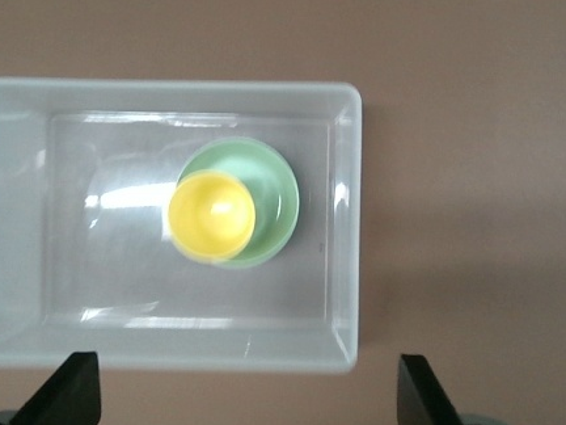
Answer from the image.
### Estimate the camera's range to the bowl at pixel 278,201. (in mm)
493 millimeters

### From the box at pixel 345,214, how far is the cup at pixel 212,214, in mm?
119 millimeters

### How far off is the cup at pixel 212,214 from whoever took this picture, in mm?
434 millimeters

